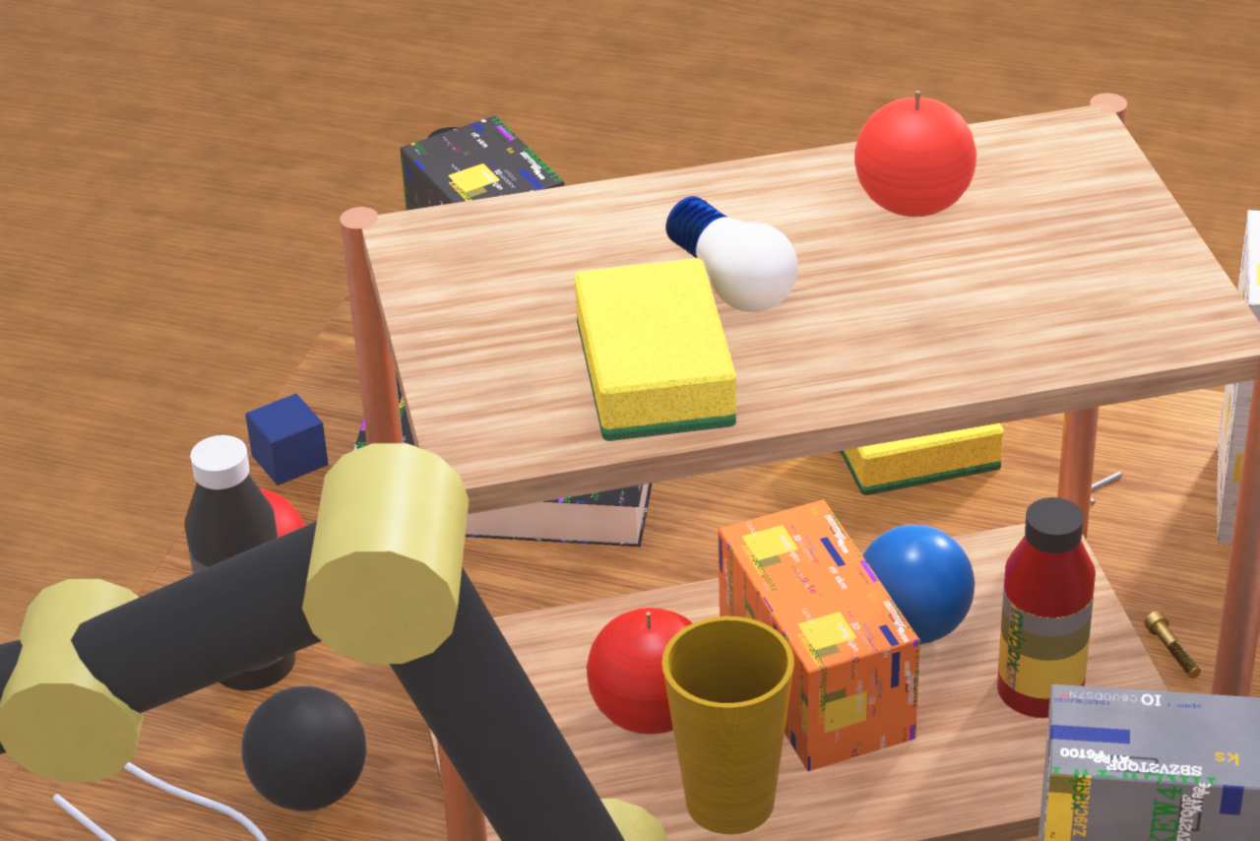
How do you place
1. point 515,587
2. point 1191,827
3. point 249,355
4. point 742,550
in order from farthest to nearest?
1. point 249,355
2. point 515,587
3. point 742,550
4. point 1191,827

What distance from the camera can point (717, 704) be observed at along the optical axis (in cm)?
136.5

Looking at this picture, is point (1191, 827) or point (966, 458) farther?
point (966, 458)

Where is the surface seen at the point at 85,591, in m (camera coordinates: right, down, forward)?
(-0.246, 0.077, 1.238)

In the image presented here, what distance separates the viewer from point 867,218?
4.495 feet

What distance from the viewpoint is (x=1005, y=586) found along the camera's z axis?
146.1 cm

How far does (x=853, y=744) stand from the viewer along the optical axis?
146.8 centimetres

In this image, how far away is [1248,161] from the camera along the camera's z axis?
3.39m

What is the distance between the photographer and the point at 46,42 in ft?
12.19

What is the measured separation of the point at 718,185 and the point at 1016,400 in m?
0.22

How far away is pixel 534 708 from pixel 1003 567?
486mm

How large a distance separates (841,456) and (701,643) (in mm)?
310

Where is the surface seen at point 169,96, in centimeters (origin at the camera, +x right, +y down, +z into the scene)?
(-60.4, -42.6, 359.7)

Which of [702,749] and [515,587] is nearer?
[702,749]

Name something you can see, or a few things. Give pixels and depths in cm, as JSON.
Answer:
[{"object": "box", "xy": [825, 631], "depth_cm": 144.5}, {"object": "sponge", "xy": [655, 350], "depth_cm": 124.1}]

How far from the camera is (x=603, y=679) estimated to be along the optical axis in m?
1.46

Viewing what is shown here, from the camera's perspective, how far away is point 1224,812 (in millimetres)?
1198

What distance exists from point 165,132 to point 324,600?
250.7cm
